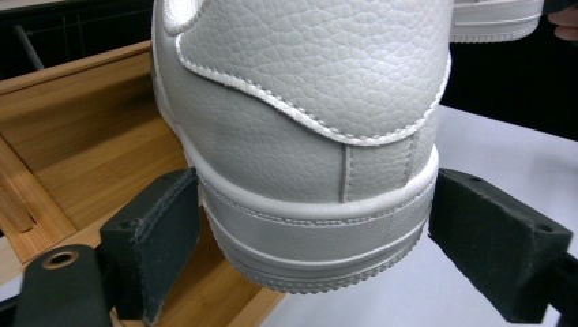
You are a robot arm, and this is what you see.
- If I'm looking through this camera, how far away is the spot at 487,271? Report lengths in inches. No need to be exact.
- 3 inches
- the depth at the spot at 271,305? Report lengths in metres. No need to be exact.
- 0.28 metres
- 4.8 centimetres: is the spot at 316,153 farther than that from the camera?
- Yes
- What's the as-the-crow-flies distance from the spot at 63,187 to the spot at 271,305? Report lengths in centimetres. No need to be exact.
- 21 centimetres
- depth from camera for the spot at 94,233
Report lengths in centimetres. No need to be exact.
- 13 centimetres
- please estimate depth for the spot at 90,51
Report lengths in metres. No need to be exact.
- 1.62 metres
